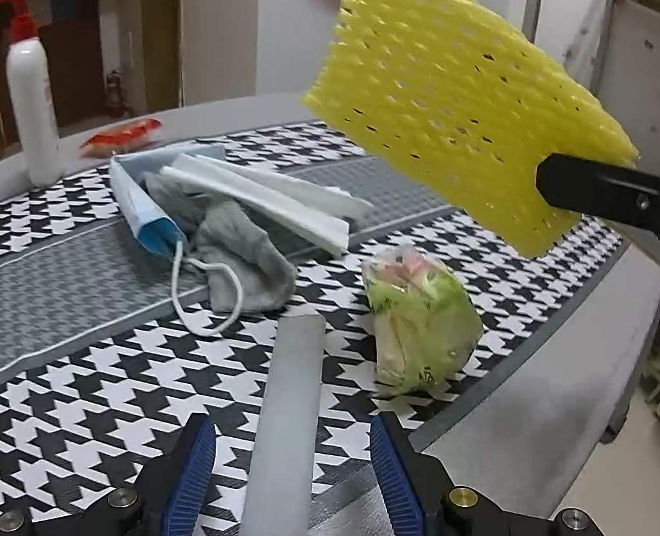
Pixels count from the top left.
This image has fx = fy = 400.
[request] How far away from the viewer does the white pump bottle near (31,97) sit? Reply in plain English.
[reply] The z-distance from the camera to the white pump bottle near (31,97) is 25.0 cm.
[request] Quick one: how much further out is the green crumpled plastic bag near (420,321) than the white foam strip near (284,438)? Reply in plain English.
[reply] Relative to the white foam strip near (284,438), the green crumpled plastic bag near (420,321) is further back by 2.4 cm.
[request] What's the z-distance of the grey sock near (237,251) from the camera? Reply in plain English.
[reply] The camera sees the grey sock near (237,251) at a depth of 20.2 cm.
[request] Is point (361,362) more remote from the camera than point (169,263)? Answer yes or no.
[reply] no
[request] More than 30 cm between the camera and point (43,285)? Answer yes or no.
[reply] no
